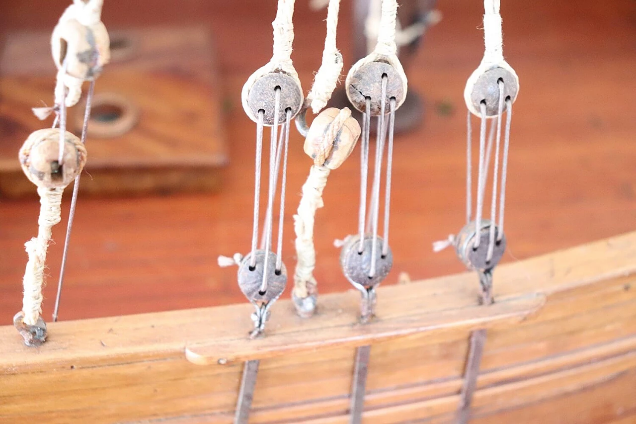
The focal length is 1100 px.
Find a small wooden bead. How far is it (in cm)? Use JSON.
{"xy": [80, 47], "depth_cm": 18.1}
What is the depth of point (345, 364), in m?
0.22
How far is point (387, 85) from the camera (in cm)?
19.9
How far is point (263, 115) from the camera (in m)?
0.19
